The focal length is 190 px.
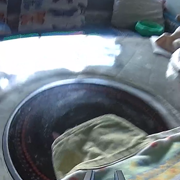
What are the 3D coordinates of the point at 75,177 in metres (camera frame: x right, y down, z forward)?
(-0.014, 0.078, 0.159)

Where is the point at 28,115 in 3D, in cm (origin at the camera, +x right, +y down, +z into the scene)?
(-8.5, 3.3, 25.4)

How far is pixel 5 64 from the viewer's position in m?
0.36

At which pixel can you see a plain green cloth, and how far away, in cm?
[98,143], 21.4 cm

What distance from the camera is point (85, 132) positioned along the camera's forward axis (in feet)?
0.73

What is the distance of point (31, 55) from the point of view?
404 millimetres

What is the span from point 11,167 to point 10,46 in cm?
33.5

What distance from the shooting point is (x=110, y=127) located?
23.4 centimetres

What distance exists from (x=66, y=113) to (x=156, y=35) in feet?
5.40

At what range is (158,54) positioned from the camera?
20.27 inches

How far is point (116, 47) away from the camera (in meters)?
0.50

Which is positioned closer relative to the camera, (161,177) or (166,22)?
(161,177)

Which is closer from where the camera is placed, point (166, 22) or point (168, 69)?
point (168, 69)

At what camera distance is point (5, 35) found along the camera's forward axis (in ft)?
4.63

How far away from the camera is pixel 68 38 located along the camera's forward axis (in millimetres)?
514

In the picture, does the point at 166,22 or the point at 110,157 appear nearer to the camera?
the point at 110,157

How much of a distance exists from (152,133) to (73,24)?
1.60 m

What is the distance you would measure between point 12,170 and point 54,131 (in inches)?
2.91
